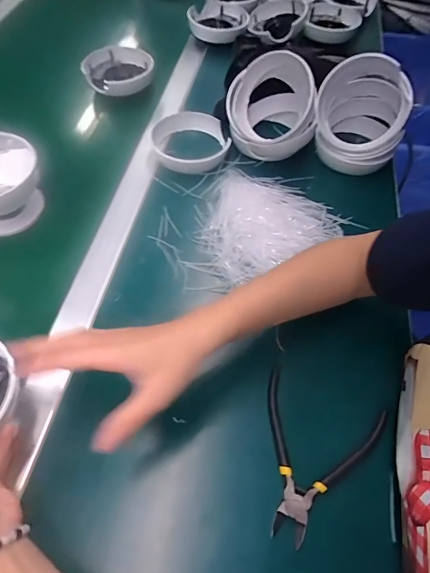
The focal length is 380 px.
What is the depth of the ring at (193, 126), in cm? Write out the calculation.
Edges: (151, 142), (231, 142)
Actual size ≈ 12.1 cm
Size in the image = 231 − 151 = 80 px
Depth = focal length × actual size ÷ size in the image = 380 × 12.1 ÷ 80 = 57.5 cm
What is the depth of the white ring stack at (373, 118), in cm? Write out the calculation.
Edges: (363, 53), (363, 175)
Actual size ≈ 17.5 cm
Size in the image = 175 − 53 = 122 px
Depth = focal length × actual size ÷ size in the image = 380 × 17.5 ÷ 122 = 54.5 cm
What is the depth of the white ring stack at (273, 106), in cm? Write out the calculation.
Edges: (272, 50), (272, 161)
Actual size ≈ 16.3 cm
Size in the image = 161 − 50 = 111 px
Depth = focal length × actual size ÷ size in the image = 380 × 16.3 ÷ 111 = 55.8 cm
